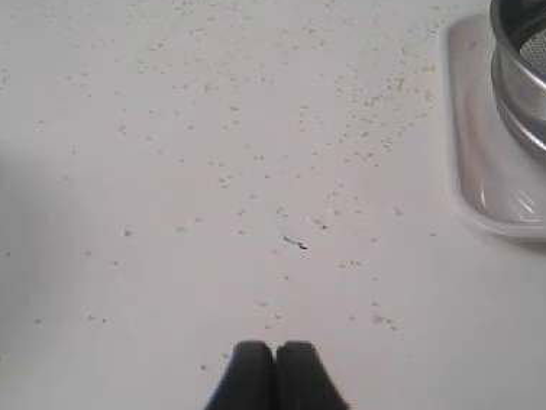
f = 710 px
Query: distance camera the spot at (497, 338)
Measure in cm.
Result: 28.0 cm
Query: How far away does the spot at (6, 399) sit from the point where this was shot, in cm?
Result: 28.1 cm
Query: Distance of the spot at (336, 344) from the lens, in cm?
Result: 28.5 cm
